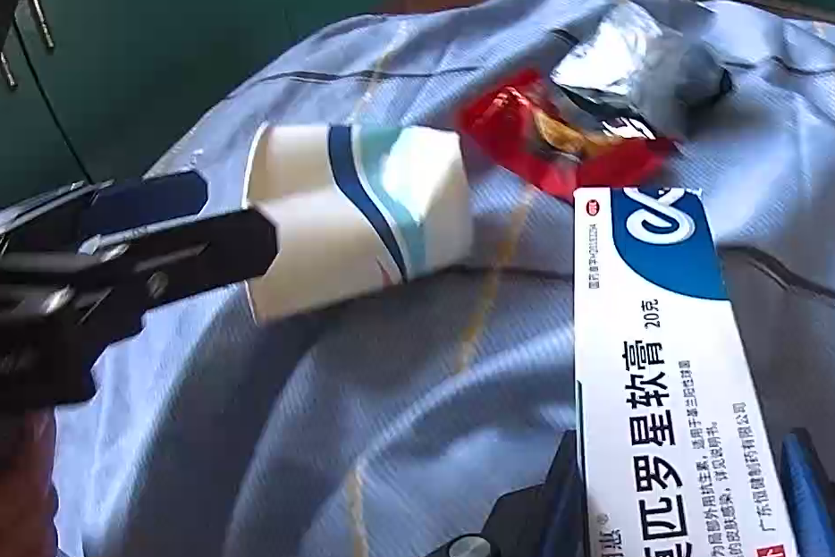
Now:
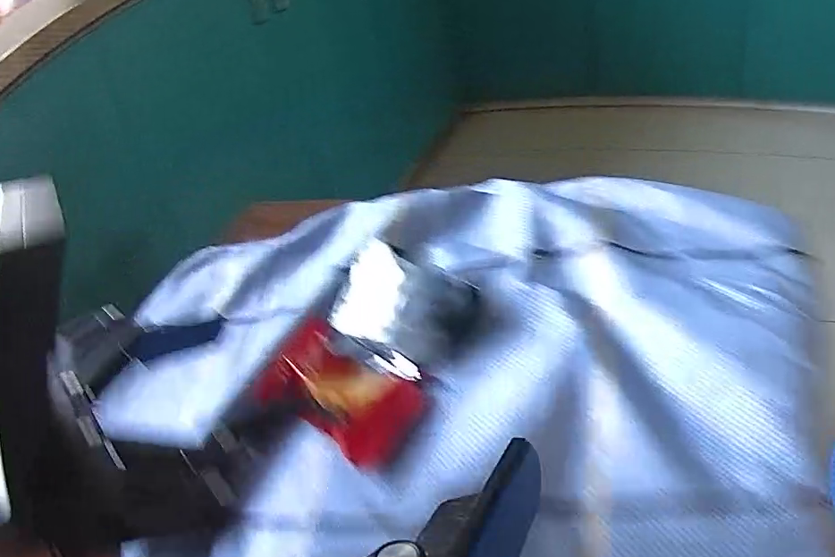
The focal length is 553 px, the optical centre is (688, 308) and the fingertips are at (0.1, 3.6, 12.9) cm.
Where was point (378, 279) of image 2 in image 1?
[631, 31]
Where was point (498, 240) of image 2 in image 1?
[736, 46]
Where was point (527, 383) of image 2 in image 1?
[786, 174]
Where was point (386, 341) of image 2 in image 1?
[629, 97]
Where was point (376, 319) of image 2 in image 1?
[623, 70]
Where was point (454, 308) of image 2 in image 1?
[705, 86]
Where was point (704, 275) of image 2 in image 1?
out of view
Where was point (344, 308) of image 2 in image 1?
[575, 62]
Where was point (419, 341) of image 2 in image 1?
[665, 106]
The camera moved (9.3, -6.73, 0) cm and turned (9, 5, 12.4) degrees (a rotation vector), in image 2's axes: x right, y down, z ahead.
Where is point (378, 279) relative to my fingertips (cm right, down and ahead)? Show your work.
In image 1: (631, 31)
Lens distortion: too large to triangulate
Depth by eye ~ 25.7 cm
Right of the camera ~ -16.3 cm
Down from the camera ~ -1.5 cm
From the fingertips = (right, down, depth) - fingertips = (-16.3, -1.5, 25.7) - (0.1, 3.6, 12.9) = (-16.4, -5.1, 12.8) cm
Would closing now pinch that exact spot? no
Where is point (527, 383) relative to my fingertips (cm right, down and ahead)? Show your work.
In image 1: (786, 174)
Lens distortion: small
With the camera's turn undone = (786, 174) rotated by (-9, -5, -12.4) degrees = (715, 252)
Shift in x = 715 - 527 = 188 px
Pixels from centre = 715 - 688 = 27 px
Depth = (focal length * move right - pixels from centre * move ahead) / shift = (553 * 9.3 - 27 * 0) / 188 = (5142.9 - 0) / 188 = 5142.9 / 188 = 27.4 cm
Right of the camera ~ -8.3 cm
Down from the camera ~ 3.9 cm
From the fingertips = (right, down, depth) - fingertips = (-8.3, 3.9, 27.4) - (0.1, 3.6, 12.9) = (-8.4, 0.3, 14.5) cm
Would closing now pinch that exact spot? no
